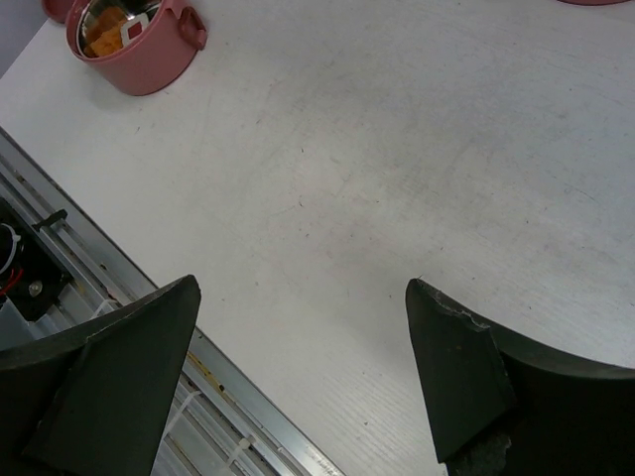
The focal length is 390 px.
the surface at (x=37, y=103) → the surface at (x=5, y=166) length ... 0.100 metres
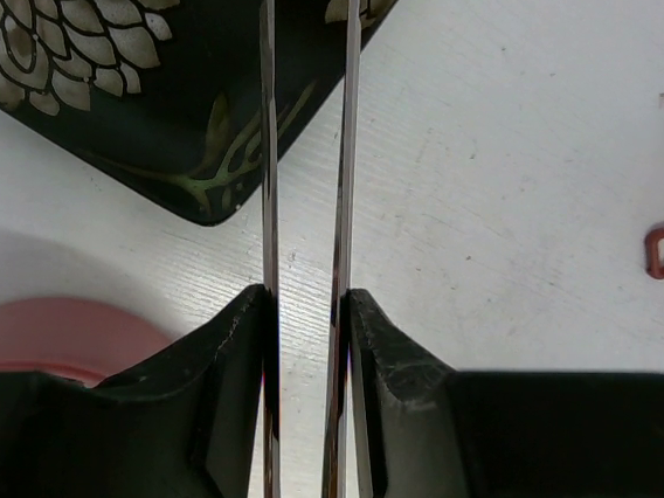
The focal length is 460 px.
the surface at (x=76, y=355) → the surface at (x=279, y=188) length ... 0.122 metres
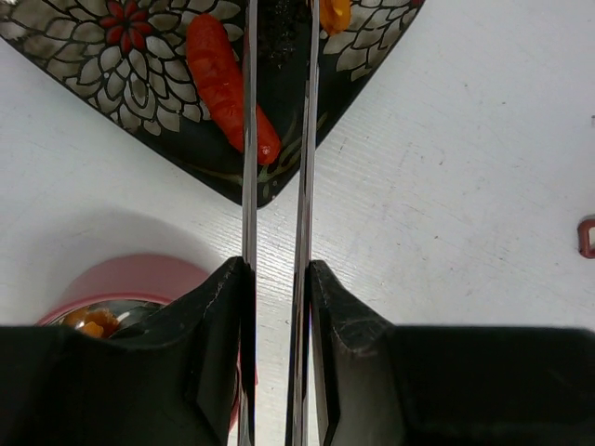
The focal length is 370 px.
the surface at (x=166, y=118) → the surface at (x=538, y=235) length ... 0.329 metres
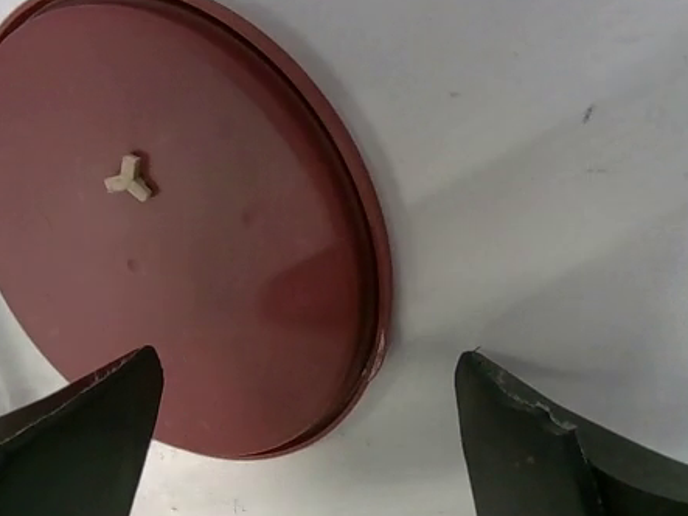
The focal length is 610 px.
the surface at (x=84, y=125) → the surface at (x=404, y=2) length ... 0.087 metres
